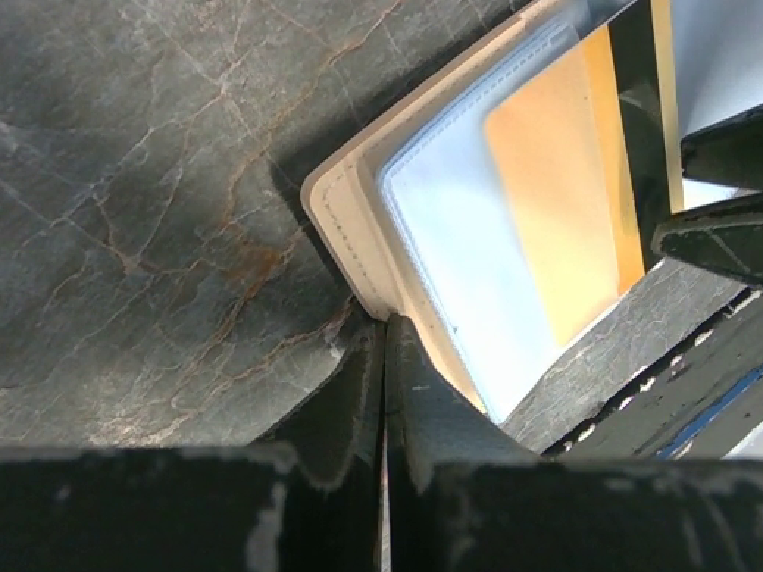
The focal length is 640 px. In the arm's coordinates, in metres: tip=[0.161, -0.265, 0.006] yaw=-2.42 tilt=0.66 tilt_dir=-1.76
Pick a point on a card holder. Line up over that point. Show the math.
Card holder: at (450, 243)
Where the gripper would land: (377, 325)
Gap right in the image: about 0.013 m
Gap up in the image: about 0.023 m
Image right, in the arm's axes = (cos(yaw), sin(yaw)) = (cos(-2.42), sin(-2.42)) = (-0.751, -0.661)
Image up, in the arm's axes = (-sin(yaw), cos(yaw)) = (0.661, -0.751)
Move = gap right * image right + gap up * image up = 0.013 * (-0.751, -0.661) + 0.023 * (0.661, -0.751) = (0.005, -0.026) m
Target = tip + move = (0.161, -0.265) + (0.005, -0.026) = (0.166, -0.291) m
Distance to move = sqrt(0.005^2 + (-0.026)^2) = 0.026 m
Lined up already (within 0.02 m)? 0.026 >= 0.02, so no
